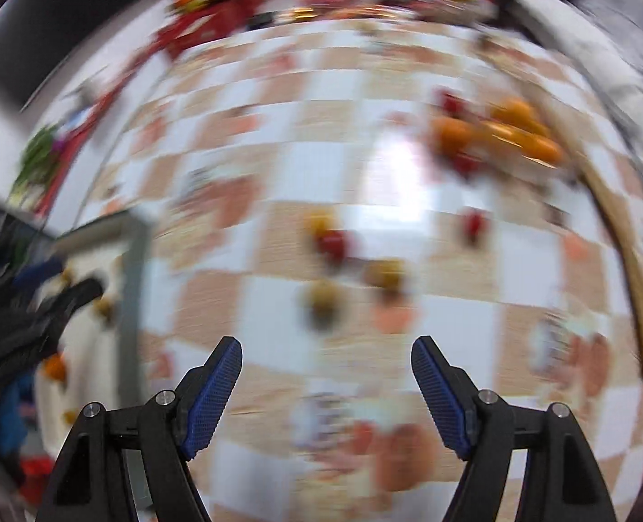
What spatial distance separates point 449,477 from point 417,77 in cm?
37.3

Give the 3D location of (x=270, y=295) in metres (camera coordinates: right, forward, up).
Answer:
(-0.037, 0.200, -0.025)

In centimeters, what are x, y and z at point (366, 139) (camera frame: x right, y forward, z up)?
(4.0, 23.2, 11.0)

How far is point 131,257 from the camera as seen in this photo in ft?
0.706

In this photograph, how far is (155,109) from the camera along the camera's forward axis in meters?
0.333

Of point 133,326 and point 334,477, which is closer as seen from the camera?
point 334,477

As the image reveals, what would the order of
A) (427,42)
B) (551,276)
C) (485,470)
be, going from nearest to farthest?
(485,470), (551,276), (427,42)

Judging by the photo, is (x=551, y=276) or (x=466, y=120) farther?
(x=466, y=120)

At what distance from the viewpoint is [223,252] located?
22.0cm

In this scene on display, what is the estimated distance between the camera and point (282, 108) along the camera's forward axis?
0.269m

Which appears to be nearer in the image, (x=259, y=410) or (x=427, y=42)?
(x=259, y=410)

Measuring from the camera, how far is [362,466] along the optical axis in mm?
147

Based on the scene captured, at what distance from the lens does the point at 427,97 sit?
238 millimetres

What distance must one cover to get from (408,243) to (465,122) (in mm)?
115

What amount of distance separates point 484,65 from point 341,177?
0.269m

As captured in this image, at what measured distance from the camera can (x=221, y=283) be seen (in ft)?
0.694

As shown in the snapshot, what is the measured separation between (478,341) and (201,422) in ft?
0.553

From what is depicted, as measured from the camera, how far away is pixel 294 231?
0.214 meters

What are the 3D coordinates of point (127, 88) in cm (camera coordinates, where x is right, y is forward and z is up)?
(-120.1, 116.6, 108.0)

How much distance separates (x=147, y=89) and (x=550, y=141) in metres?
2.078

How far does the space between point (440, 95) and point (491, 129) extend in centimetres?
8.5

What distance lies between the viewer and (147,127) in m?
0.320

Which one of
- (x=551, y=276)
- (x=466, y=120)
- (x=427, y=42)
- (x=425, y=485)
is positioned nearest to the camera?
(x=425, y=485)
